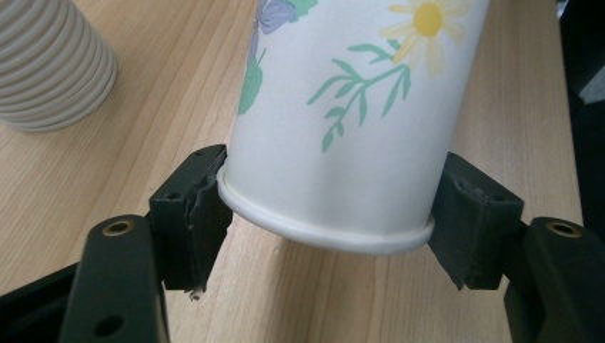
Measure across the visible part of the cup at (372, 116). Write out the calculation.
True size ≈ 5.0 cm
Edges: (243, 86), (452, 135)
Apparent size = √((452 − 243)² + (135 − 86)²) = 215 px
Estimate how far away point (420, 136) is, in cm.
6.7
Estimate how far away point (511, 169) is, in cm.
15.4
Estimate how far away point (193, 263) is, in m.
0.08
